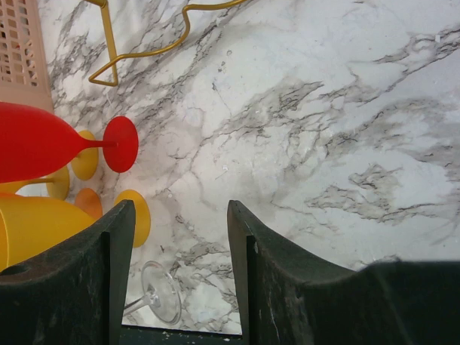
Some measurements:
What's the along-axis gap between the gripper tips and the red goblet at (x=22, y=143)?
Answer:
132 mm.
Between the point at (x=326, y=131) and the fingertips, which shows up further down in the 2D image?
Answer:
The fingertips.
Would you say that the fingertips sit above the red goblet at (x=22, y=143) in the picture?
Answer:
No.
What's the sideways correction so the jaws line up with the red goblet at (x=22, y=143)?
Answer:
Left 156 mm.
